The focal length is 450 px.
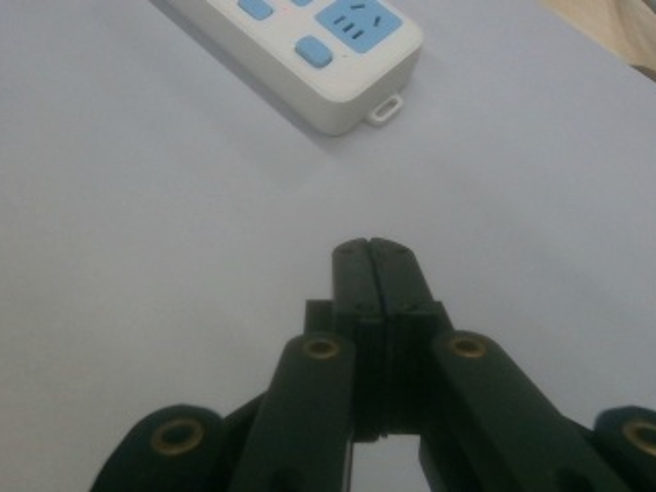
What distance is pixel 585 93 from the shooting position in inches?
10.27

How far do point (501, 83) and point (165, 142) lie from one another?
191mm

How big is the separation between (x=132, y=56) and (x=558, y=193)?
0.243m

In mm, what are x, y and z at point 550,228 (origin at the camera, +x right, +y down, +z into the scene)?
(113, -9, 226)

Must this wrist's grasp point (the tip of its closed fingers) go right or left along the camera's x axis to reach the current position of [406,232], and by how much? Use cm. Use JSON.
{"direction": "right", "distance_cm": 2.9}

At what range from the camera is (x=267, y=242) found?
0.691 ft

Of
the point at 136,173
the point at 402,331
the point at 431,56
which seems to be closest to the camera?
the point at 402,331

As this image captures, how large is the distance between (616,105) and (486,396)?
268 mm

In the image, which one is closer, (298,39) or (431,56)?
(298,39)

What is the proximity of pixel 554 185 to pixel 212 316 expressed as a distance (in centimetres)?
18.7

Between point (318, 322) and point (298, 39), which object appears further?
point (298, 39)

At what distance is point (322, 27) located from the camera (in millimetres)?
224

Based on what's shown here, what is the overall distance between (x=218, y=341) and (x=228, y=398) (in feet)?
0.080

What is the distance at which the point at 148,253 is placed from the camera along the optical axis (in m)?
0.205

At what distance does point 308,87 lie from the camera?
0.695 feet

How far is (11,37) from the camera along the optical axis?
243 millimetres

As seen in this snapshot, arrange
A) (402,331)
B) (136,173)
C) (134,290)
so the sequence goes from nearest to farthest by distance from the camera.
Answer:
(402,331) < (134,290) < (136,173)

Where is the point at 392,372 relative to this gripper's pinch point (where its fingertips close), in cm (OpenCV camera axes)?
(0.3, 1.7, -3.0)

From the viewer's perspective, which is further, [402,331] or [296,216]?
[296,216]

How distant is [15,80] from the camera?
23.3 cm

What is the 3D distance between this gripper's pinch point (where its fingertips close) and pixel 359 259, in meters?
0.003

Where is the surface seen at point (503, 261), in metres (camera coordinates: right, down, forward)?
(0.086, 0.008, 0.217)

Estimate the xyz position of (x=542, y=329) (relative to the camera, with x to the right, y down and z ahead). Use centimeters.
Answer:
(10.0, 3.9, 20.6)

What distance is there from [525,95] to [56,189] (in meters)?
0.256

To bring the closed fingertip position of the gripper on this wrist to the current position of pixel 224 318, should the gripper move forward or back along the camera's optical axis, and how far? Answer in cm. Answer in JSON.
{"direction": "forward", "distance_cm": 8.4}

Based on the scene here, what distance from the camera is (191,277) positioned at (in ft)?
0.662

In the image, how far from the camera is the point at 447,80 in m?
0.256
